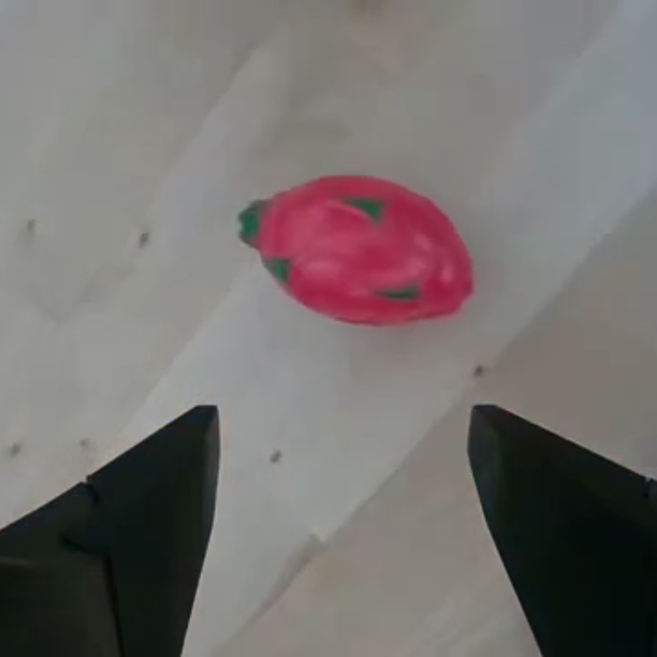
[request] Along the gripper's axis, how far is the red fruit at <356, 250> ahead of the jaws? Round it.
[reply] approx. 0.08 metres
